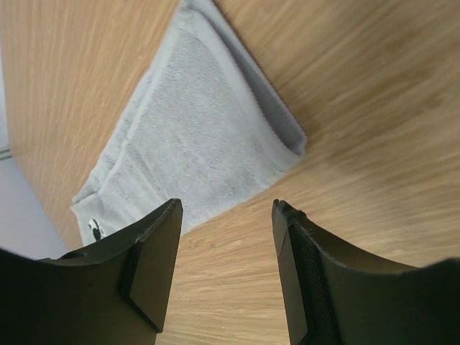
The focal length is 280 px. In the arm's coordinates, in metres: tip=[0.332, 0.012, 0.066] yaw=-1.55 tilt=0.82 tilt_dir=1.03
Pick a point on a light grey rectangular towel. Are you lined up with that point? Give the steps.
Light grey rectangular towel: pixel (205, 136)
Where the gripper would land if lowered vertically: (279, 173)
Offset right in the picture ~ -0.068 m
Offset up in the picture ~ 0.009 m
Picture right, in the arm's axes = (cos(yaw), sin(yaw)) = (cos(-1.55), sin(-1.55)) = (0.021, -1.000)
Picture up, in the arm's axes = (-sin(yaw), cos(yaw)) = (1.000, 0.021)
Move = offset right * picture right + offset up * picture up = -0.068 * (0.021, -1.000) + 0.009 * (1.000, 0.021) = (0.008, 0.068) m
Goal = tip + move = (0.332, 0.012) + (0.008, 0.068) = (0.340, 0.080) m
Distance to move = sqrt(0.008**2 + 0.068**2) = 0.068 m
Lined up (within 0.02 m)? 0.068 >= 0.02, so no
